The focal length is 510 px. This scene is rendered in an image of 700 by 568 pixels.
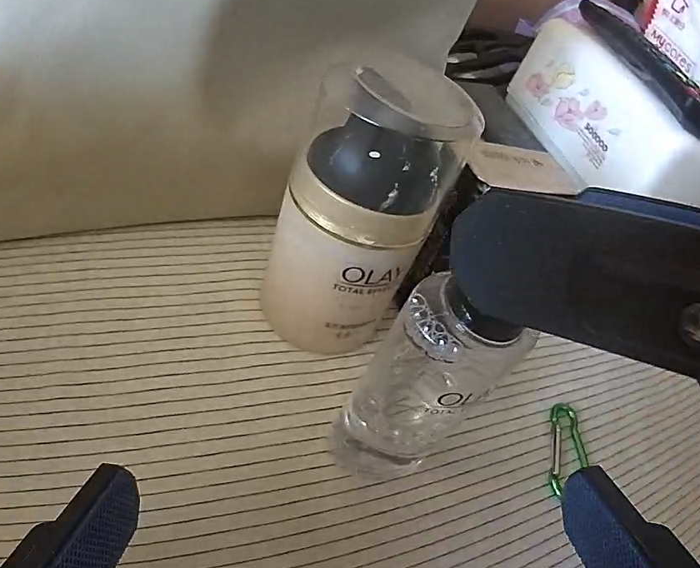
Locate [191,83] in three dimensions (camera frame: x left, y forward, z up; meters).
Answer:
(0.053, 0.157, 0.068)

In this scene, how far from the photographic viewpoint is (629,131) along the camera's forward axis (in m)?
0.270

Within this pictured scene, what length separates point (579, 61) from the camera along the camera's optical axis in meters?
0.306

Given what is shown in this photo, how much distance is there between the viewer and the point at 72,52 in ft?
0.438

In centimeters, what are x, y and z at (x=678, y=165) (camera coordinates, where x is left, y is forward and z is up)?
(-19.2, 25.1, 7.3)

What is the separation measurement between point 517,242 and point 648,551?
0.060m

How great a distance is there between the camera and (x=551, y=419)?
196 mm

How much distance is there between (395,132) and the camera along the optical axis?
0.427 feet

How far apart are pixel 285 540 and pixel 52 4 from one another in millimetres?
178

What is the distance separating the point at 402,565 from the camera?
140mm

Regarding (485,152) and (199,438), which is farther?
(485,152)

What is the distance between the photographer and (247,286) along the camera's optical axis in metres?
0.196

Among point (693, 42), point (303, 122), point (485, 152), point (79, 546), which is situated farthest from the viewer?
point (693, 42)

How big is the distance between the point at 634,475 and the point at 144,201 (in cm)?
23.4

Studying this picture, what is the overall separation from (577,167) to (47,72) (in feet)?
0.998

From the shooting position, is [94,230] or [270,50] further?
[94,230]

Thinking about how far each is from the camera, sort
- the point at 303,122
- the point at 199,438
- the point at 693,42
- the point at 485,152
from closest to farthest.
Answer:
the point at 199,438
the point at 485,152
the point at 303,122
the point at 693,42

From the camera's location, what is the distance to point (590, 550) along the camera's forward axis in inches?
3.45

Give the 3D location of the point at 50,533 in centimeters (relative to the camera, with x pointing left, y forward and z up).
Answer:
(5.5, 7.4, -4.4)

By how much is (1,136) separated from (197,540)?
0.145 metres

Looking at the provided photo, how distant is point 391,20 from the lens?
0.195 m

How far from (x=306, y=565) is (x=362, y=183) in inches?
4.31

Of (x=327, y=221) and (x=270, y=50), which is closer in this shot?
(x=327, y=221)
